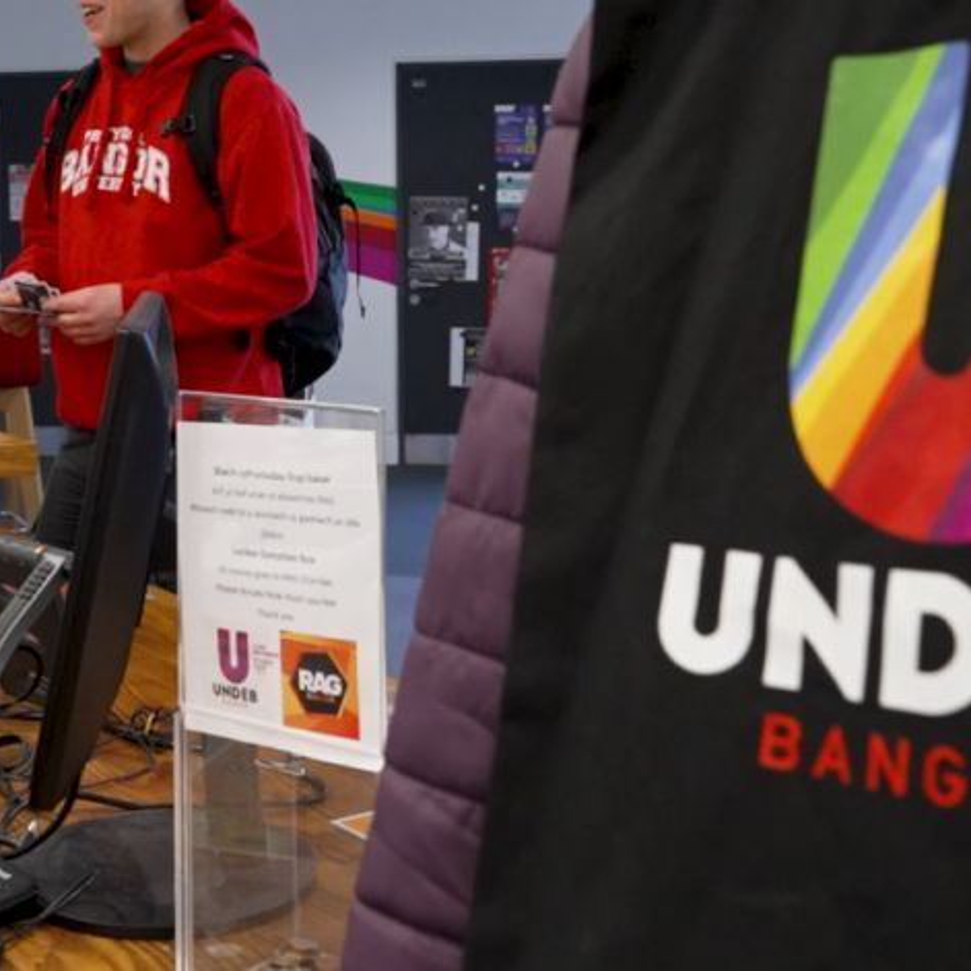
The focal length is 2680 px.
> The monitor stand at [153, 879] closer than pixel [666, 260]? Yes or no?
No.
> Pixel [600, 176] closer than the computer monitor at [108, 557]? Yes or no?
Yes.
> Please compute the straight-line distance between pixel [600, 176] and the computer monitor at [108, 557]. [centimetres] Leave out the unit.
63.7
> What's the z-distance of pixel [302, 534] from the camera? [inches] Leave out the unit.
63.9
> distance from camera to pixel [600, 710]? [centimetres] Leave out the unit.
124.7
